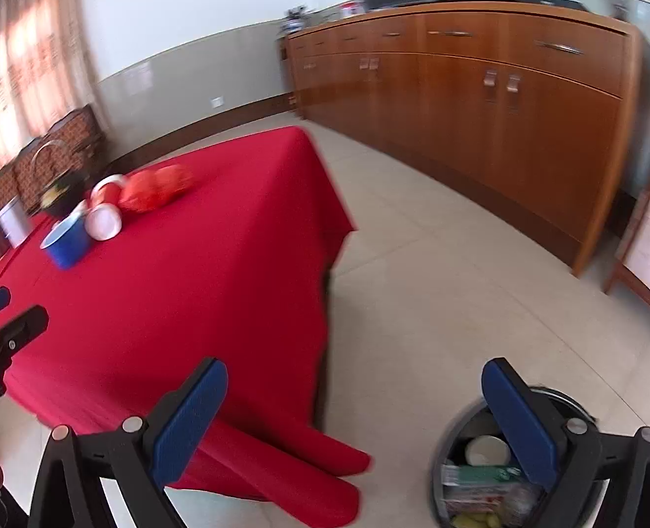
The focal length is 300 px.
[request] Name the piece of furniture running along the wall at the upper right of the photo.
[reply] It is a long brown wooden cabinet with drawers above its doors.
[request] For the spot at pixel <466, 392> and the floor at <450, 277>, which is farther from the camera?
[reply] floor at <450, 277>
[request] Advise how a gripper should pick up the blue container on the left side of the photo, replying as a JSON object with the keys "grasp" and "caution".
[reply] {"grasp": "Close the jaws gently around its outer sides, or pinch one side of the rim.", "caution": "Avoid knocking the items crowded beside it or dragging the cloth underneath."}
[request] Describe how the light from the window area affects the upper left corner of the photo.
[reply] Bright light coming through the curtain makes that corner look washed out.
